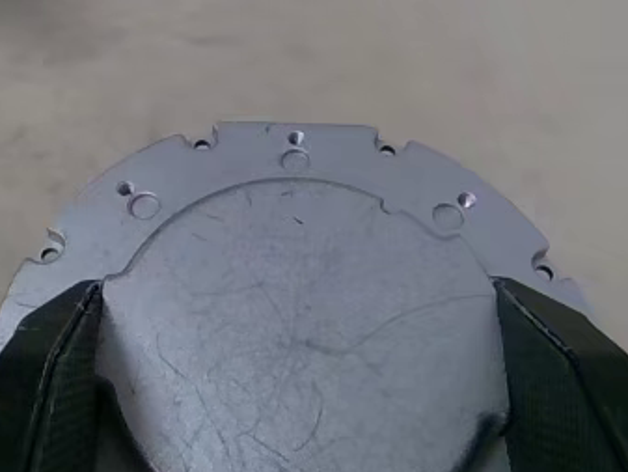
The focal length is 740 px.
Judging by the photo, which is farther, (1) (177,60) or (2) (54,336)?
(1) (177,60)

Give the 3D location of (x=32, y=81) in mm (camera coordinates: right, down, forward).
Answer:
(-74, -41, 184)

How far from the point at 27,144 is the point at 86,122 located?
1.6cm

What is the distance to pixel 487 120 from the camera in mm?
181

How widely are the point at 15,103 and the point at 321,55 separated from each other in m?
0.080

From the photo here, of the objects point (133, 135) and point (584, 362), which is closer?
point (584, 362)

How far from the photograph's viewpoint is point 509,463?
96 millimetres

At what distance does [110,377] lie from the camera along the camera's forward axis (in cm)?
9.5

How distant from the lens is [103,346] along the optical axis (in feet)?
0.317

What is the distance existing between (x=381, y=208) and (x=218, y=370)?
3.5cm

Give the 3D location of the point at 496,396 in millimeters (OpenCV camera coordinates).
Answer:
(23, 20, 98)

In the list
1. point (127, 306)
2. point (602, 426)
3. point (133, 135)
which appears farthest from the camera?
point (133, 135)

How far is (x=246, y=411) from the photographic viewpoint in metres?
0.095

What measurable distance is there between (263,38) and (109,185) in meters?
0.094

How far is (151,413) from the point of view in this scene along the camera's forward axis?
0.305 ft

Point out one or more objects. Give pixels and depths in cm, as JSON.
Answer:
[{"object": "lid", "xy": [297, 366], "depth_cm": 9.8}]

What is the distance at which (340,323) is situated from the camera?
0.333 ft

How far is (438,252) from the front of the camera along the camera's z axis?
0.109 m
